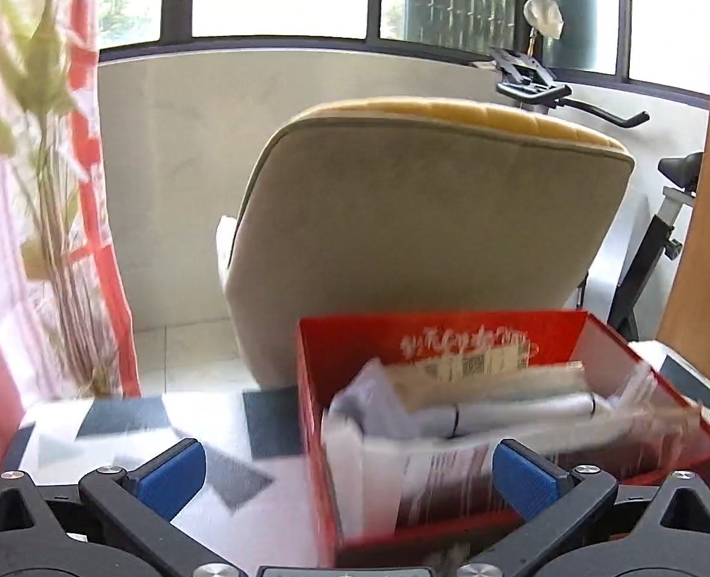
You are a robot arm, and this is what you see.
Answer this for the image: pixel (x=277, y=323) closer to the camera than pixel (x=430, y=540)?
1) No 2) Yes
1)
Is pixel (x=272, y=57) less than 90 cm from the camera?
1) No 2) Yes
1)
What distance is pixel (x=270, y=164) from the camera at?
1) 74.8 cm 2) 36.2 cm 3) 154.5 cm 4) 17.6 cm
2)
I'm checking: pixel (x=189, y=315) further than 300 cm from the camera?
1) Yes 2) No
2)
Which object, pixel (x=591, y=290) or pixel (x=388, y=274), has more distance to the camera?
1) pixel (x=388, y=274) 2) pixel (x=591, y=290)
2)
